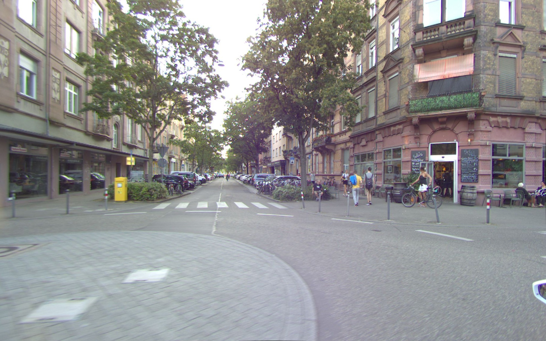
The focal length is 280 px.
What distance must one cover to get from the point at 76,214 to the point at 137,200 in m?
5.34

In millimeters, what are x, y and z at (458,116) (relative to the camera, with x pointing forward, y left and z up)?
(14293, -9367, 2724)

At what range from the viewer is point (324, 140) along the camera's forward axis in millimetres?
26518

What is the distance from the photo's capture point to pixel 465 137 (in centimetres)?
1412

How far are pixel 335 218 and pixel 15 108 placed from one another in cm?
1495

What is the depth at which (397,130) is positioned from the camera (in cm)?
1672

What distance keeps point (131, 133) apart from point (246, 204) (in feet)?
70.4

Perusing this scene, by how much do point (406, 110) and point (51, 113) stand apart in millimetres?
19669

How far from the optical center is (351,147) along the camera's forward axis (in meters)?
23.0

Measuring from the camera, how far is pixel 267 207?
1293 cm

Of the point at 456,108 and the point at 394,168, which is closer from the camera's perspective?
the point at 456,108

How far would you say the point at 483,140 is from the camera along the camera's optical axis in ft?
45.6

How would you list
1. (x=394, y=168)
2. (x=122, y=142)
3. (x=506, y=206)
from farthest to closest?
1. (x=122, y=142)
2. (x=394, y=168)
3. (x=506, y=206)

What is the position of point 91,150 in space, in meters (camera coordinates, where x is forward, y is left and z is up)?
(20.57, 13.45, 1.56)

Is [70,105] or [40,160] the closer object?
[40,160]

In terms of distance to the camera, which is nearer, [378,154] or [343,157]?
[378,154]

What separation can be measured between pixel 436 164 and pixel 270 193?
40.0 feet

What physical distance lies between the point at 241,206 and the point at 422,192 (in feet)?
28.1

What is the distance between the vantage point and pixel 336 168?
85.6ft

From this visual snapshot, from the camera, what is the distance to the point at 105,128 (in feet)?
73.9

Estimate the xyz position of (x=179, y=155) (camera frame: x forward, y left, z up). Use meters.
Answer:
(60.30, 20.55, 3.53)

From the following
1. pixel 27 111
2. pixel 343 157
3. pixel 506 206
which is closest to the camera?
pixel 506 206

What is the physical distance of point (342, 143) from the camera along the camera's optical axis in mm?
24582
